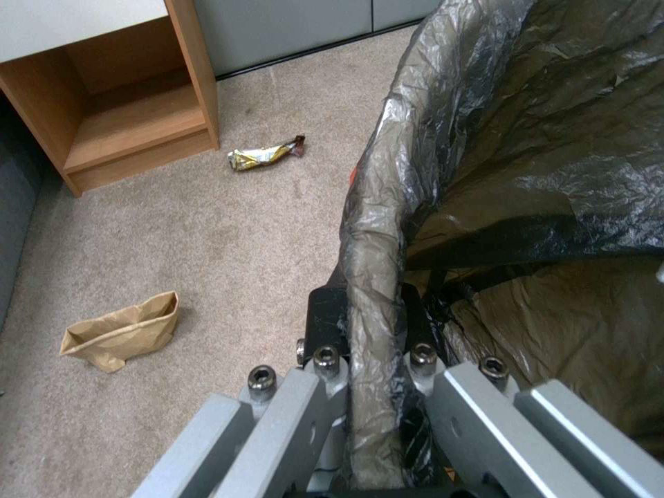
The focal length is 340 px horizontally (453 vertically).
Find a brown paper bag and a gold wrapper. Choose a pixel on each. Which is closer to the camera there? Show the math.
Brown paper bag: pixel (121, 333), depth ≈ 62.9 cm
Gold wrapper: pixel (266, 153), depth ≈ 91.9 cm
Comparison: 62.9 < 91.9
Answer: brown paper bag
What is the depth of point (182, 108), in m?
1.00
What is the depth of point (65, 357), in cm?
68.9
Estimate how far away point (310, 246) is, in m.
0.76
